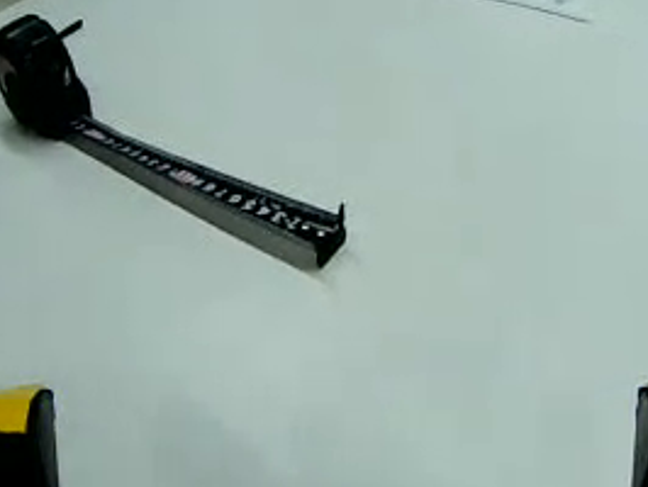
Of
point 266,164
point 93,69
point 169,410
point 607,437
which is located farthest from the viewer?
point 93,69

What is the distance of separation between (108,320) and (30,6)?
0.601 metres

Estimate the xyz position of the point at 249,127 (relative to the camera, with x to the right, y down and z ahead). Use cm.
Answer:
(-5.0, -7.6, 33.5)

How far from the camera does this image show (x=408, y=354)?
0.215 meters

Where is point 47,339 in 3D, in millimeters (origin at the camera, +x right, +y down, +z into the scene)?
(-137, 53, 229)

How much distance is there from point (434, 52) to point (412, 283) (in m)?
0.236

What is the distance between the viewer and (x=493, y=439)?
18.4 cm

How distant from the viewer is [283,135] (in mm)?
328

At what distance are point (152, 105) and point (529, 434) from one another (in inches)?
13.07

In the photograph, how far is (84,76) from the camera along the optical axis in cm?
41.3

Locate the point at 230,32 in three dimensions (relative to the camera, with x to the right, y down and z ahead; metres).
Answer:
(-0.090, -0.194, 0.446)

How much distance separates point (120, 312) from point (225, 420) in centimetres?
8.0

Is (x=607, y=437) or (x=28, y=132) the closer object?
(x=607, y=437)

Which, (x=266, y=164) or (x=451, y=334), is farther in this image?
(x=266, y=164)

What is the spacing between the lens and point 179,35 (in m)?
0.455

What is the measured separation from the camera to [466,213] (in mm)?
267

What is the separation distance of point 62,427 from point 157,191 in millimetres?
153

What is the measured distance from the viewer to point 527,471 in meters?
0.173

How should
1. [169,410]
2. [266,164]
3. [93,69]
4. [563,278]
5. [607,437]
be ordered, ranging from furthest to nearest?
[93,69] > [266,164] > [563,278] > [169,410] > [607,437]

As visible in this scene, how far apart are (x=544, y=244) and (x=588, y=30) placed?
29.1cm

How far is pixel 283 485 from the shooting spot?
180 millimetres

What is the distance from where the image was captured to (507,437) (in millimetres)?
184

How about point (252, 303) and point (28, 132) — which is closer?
point (252, 303)
